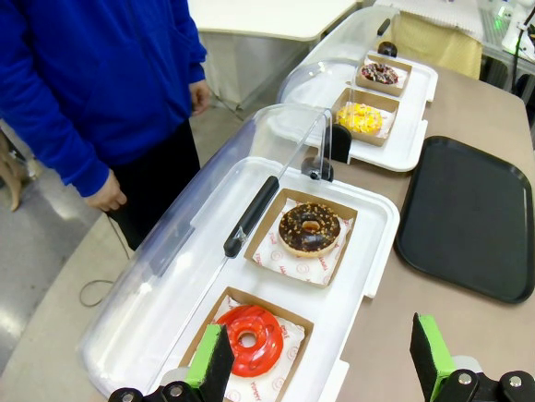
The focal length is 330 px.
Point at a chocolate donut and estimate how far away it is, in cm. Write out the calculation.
Position in the image: (310, 226)
Edge pixels: (279, 229), (339, 229)
Size in pixels = 339 − 279 = 60 px
True size ≈ 9.2 cm
Depth = focal length × true size ÷ size in pixels = 330 × 9.2 ÷ 60 = 50.6 cm
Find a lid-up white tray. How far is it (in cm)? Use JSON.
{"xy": [330, 307], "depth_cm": 45.6}
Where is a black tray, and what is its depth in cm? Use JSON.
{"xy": [466, 233], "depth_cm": 53.3}
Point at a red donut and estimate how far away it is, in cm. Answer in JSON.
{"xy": [246, 319], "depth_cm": 41.1}
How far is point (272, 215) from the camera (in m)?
0.53
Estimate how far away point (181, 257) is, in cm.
50.4
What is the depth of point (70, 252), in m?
1.54
